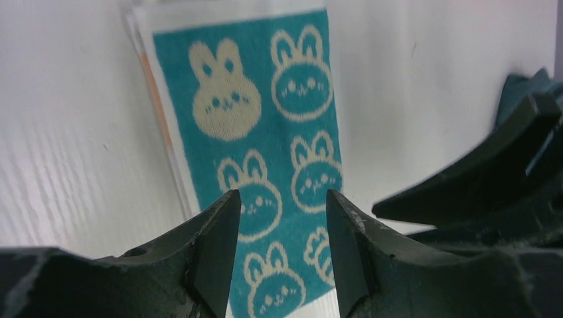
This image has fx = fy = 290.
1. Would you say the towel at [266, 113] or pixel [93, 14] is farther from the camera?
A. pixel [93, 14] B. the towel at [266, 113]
B.
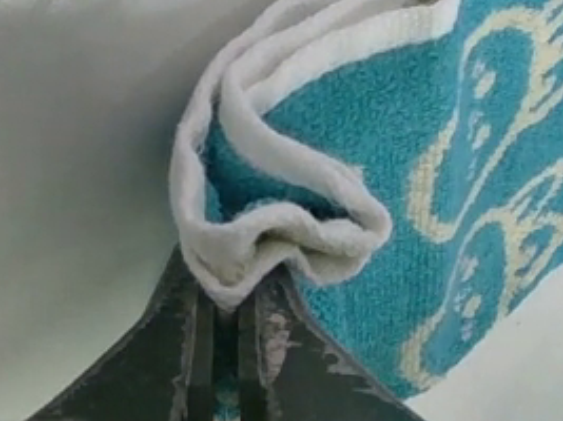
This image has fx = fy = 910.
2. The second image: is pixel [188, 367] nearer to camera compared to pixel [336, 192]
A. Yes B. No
A.
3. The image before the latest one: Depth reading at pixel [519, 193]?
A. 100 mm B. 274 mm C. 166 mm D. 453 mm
C.
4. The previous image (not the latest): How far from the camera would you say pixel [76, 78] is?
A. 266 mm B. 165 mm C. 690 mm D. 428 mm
B.
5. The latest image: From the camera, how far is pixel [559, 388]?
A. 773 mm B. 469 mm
B.
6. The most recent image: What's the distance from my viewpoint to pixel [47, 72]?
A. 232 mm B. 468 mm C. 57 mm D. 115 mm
D.
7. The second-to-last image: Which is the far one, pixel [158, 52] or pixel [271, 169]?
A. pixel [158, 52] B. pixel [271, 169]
B.
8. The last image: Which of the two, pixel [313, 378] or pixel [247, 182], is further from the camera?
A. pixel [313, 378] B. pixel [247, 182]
B.
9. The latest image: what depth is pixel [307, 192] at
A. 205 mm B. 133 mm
B.
